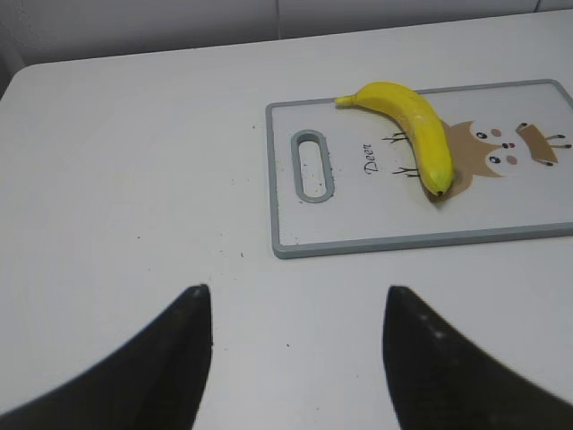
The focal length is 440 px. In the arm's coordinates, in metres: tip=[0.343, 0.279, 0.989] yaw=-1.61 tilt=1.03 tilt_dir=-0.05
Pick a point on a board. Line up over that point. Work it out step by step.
Board: at (394, 243)
Going straight down, the gripper lands: below the picture
Offset right in the picture ≈ 0.097 m
Offset up in the picture ≈ 0.176 m
Picture right, in the arm's axes = (cos(yaw), sin(yaw)) = (cos(-1.61), sin(-1.61)) = (-0.039, -0.999)
Picture up, in the arm's axes = (-sin(yaw), cos(yaw)) = (0.999, -0.039)
Move = offset right * picture right + offset up * picture up = 0.097 * (-0.039, -0.999) + 0.176 * (0.999, -0.039) = (0.172, -0.104) m
Target = tip + move = (0.343, 0.279) + (0.172, -0.104) = (0.515, 0.175) m
Distance to move = sqrt(0.172^2 + (-0.104)^2) = 0.201 m
Lined up before moving (within 0.02 m)? 0.201 >= 0.02, so no
